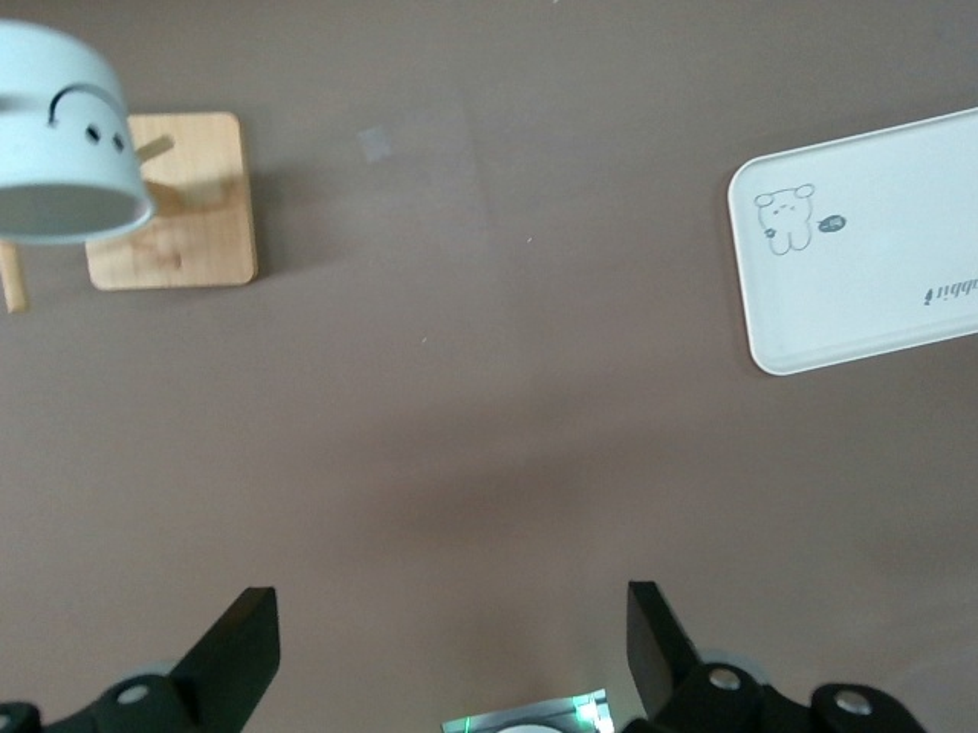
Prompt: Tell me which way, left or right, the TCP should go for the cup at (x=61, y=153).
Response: left

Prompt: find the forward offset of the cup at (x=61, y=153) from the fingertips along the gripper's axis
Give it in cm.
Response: 14.5

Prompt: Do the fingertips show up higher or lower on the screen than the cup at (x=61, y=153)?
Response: lower

